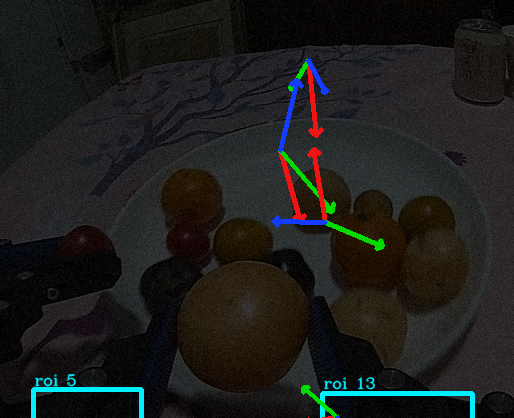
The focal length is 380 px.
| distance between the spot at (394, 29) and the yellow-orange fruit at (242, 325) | 1289 mm |
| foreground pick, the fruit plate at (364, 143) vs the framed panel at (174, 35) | the fruit plate |
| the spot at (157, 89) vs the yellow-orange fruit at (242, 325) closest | the yellow-orange fruit at (242, 325) |
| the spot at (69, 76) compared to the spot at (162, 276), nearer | the spot at (162, 276) |
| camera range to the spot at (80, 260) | 150 mm |
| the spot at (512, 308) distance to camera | 187 mm |
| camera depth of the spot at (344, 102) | 427 mm |
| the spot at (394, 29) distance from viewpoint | 1120 mm |
